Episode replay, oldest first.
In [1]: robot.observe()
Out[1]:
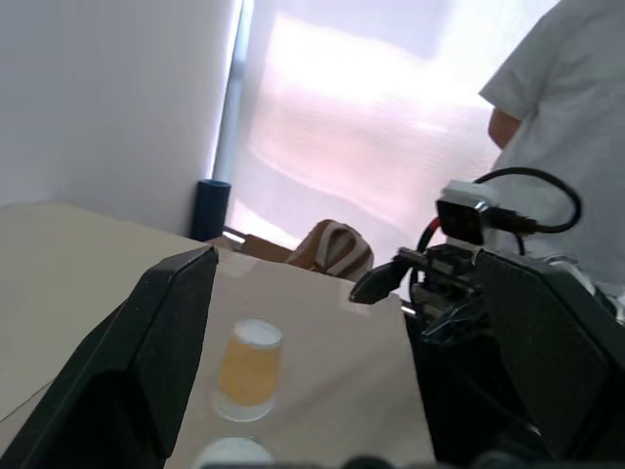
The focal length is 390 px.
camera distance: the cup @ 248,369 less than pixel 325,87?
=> Yep
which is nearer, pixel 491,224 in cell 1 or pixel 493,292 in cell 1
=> Pixel 493,292 in cell 1
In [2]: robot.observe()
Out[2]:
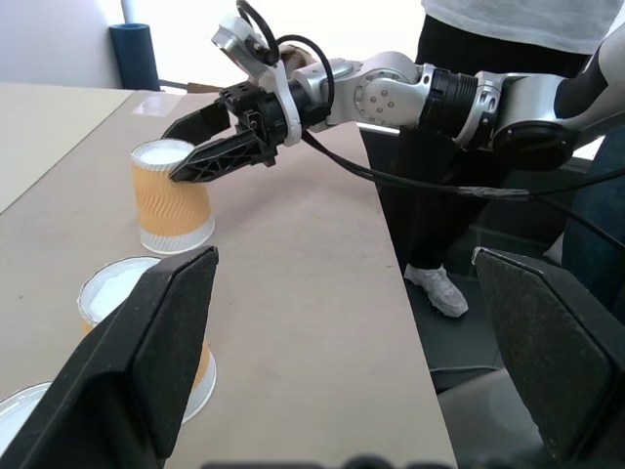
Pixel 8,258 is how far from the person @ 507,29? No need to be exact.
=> Around 83 centimetres
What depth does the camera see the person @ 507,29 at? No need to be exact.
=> Around 70 centimetres
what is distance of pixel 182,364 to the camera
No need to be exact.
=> Around 8 centimetres
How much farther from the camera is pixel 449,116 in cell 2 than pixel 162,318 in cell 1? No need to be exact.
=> 28 centimetres
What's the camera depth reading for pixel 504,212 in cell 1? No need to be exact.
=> Around 31 centimetres
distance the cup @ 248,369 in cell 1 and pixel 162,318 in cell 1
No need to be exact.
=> Around 33 centimetres
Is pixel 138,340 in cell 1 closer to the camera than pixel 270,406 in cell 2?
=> Yep
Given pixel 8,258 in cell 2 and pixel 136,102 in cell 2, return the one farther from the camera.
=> Pixel 136,102 in cell 2
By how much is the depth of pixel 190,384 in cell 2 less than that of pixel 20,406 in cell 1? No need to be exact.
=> 24 centimetres
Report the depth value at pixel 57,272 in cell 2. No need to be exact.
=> Around 32 centimetres
